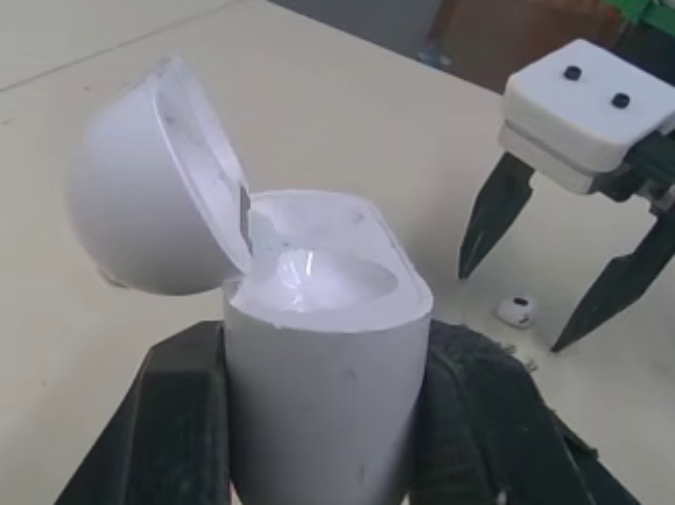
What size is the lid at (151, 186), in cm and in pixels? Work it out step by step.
True size: about 2.0 cm
Edge pixels: (111, 105), (204, 290)
Apparent size = sqrt((204 - 111)^2 + (290 - 105)^2) = 207 px
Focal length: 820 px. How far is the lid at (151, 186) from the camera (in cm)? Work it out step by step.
Depth = focal length * true size / apparent size = 820 * 2.0 / 207 = 7.9 cm
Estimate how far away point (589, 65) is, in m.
0.274
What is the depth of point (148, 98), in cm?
7.5
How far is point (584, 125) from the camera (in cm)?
25.7
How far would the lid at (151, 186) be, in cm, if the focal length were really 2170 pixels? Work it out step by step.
Depth = focal length * true size / apparent size = 2170 * 2.0 / 207 = 21.0 cm
